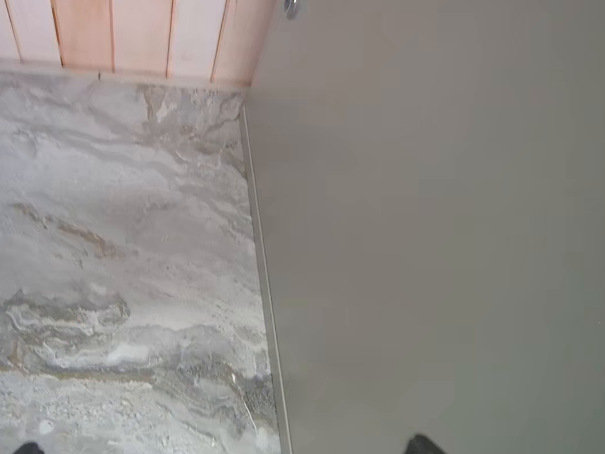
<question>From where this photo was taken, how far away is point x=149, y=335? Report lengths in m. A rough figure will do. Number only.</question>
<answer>0.33</answer>
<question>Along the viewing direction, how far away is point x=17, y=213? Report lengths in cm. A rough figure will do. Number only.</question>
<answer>33</answer>
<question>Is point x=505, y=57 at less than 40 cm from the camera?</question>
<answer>Yes.</answer>
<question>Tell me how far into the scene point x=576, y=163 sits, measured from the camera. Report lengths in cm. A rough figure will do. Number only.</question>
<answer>13</answer>
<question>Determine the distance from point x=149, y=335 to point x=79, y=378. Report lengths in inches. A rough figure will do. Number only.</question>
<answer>3</answer>
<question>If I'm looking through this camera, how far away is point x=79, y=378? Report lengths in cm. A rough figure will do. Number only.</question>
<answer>29</answer>
